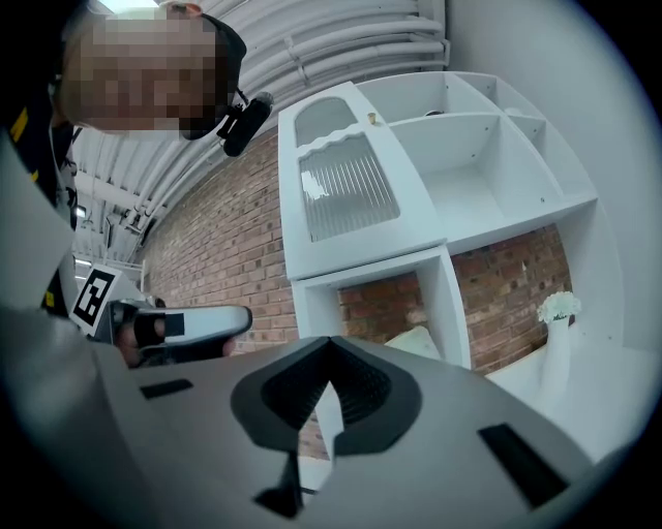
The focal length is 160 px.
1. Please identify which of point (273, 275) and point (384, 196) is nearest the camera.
I'd say point (384, 196).
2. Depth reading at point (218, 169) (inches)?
It's about 44.2 inches away.
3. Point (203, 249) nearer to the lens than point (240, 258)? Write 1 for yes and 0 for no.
0
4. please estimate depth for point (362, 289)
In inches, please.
The camera is 22.3 inches from point (362, 289).
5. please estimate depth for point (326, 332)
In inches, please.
Depth: 13.3 inches.
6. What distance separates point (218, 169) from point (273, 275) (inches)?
Just about 49.2 inches.
